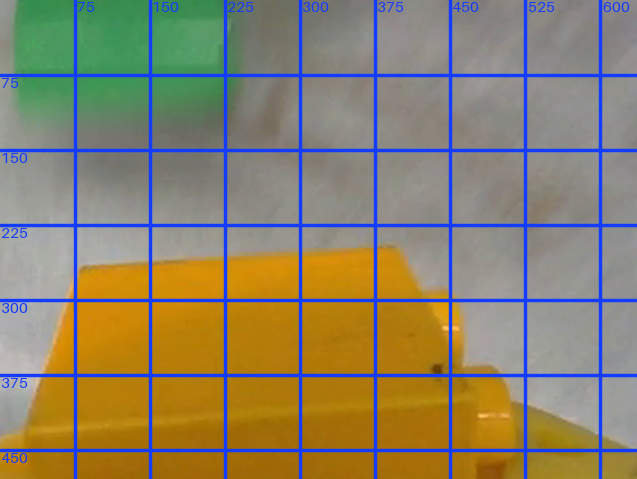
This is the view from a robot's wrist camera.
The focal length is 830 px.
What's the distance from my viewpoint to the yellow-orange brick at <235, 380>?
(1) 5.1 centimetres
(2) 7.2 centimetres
(2) 7.2 centimetres
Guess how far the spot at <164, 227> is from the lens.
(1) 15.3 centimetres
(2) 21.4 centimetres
(1) 15.3 centimetres
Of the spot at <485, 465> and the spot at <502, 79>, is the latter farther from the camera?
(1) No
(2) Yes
(2) Yes
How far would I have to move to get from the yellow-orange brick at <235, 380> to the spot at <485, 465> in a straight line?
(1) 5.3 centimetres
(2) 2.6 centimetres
(2) 2.6 centimetres
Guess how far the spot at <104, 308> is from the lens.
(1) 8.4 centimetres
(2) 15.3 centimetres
(1) 8.4 centimetres
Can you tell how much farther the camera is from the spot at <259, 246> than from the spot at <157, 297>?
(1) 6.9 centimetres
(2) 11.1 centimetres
(1) 6.9 centimetres
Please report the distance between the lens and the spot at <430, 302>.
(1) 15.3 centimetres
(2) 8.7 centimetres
(2) 8.7 centimetres
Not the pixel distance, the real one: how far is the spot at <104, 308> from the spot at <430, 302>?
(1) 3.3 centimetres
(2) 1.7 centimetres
(1) 3.3 centimetres
